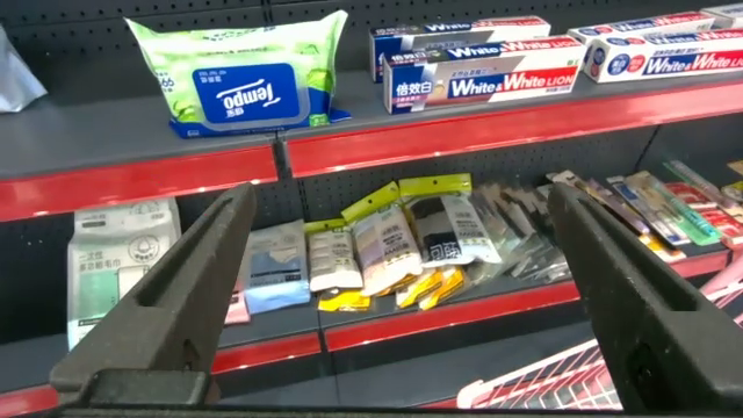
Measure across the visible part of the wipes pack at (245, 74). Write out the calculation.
True size ≈ 16.9 cm
Opposite edges: (157, 78), (333, 71)
Size in pixels = √((333 − 157)² + (78 − 71)²) = 176 px
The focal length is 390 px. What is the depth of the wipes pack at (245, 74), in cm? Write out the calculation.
Distance from the camera = focal length × true size / size in pixels = 390 × 16.9 / 176 = 37.4 cm
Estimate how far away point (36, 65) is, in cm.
56.6
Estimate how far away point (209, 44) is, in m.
0.356
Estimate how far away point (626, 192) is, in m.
0.906
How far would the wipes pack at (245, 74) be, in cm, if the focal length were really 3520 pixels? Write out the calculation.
Distance from the camera = focal length × true size / size in pixels = 3520 × 16.9 / 176 = 338.0 cm
